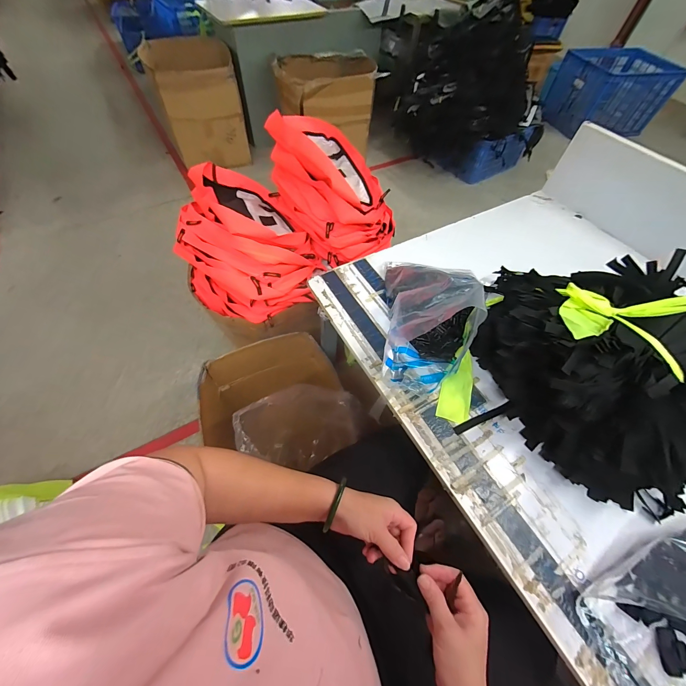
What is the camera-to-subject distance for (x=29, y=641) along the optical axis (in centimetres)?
11.6

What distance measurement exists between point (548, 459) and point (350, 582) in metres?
0.39

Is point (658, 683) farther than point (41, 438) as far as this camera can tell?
No

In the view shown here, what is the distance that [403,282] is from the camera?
67.7cm

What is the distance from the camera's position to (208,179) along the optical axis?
0.92 metres

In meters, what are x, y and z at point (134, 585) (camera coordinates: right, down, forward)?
(-0.108, 0.125, 0.155)

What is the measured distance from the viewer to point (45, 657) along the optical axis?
117 mm

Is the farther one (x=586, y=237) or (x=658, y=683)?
(x=586, y=237)

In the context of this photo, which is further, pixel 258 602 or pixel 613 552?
pixel 613 552

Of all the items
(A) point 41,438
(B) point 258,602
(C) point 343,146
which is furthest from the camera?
(A) point 41,438

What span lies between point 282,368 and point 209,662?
3.328 ft

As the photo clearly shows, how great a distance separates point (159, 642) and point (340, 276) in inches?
27.07

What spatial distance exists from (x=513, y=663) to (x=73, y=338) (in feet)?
7.66

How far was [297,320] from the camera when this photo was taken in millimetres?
1070

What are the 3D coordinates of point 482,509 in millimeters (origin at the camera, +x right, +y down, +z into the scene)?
(227, 271, 486)

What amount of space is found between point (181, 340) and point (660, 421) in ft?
5.87

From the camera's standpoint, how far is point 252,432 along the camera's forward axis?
0.96 metres

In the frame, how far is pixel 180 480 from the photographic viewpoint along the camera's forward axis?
0.928 ft

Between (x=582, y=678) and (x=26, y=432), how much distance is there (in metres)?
2.02

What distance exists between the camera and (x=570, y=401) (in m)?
0.42

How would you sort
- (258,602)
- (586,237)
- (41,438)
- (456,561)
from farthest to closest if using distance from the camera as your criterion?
(41,438), (456,561), (586,237), (258,602)

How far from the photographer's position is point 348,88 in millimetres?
2129

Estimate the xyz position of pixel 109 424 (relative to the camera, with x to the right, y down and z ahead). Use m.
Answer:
(-1.084, 0.378, 1.391)
